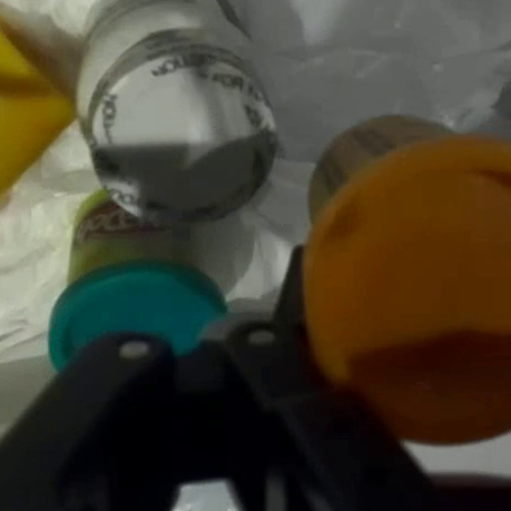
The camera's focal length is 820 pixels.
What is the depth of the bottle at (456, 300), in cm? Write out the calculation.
Physical size ≈ 4.9 cm
Endpoints: (443, 442), (472, 136)
Size in pixels = √((472 - 443)² + (442 - 136)²) = 307 px
Distance from the camera = focal length · physical size / size in pixels = 820 · 4.9 / 307 = 13.1 cm
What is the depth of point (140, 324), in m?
0.224
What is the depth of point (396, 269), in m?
0.129
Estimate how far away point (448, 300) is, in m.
0.132
